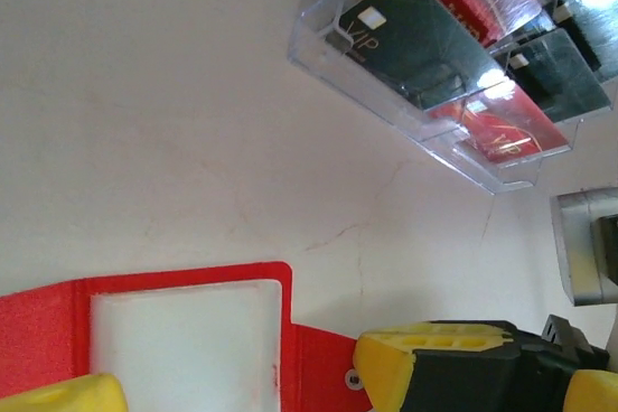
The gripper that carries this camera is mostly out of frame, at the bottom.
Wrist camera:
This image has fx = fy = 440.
Tell me which way, left or right, the TCP should go for the pale inner pocket @ (185, 377).

left

how far forward must the claw go to be level with the pale inner pocket @ (185, 377)
(Unit: millimeters) Leave out the unit.

60

